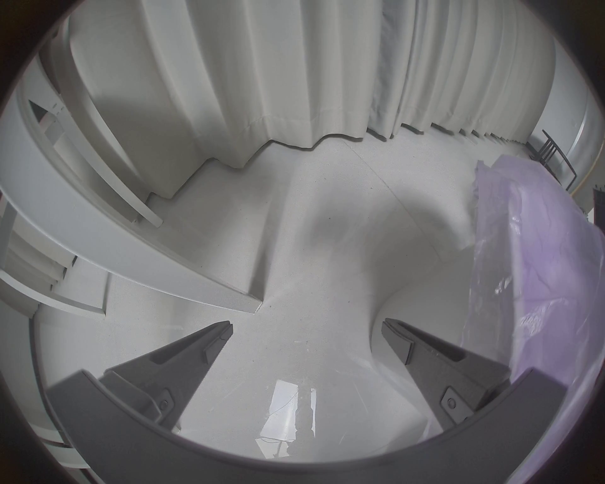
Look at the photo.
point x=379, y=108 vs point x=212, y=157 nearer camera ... point x=379, y=108
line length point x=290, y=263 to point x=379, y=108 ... 518 mm
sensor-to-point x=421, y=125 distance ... 449 mm
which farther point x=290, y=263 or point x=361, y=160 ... point x=361, y=160
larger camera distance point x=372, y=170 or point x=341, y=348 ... point x=372, y=170
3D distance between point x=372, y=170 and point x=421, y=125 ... 370 mm
